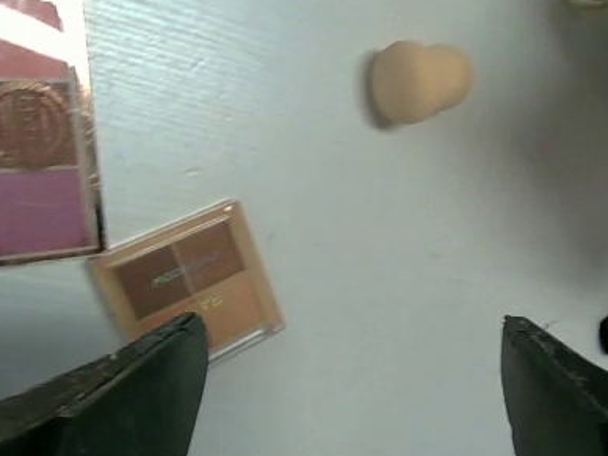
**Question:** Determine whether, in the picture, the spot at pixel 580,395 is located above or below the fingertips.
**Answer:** Below.

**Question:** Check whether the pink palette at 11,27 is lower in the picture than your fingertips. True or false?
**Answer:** False.

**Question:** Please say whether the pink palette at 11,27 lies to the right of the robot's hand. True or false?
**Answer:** false

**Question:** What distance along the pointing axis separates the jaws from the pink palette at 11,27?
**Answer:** 12.5 centimeters.

